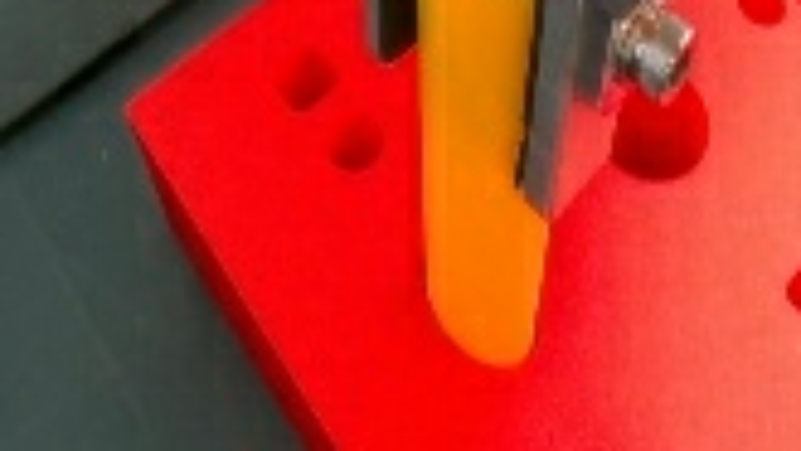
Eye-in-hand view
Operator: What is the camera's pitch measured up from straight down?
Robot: 34 deg
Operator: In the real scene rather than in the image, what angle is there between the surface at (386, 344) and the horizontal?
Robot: 1 deg
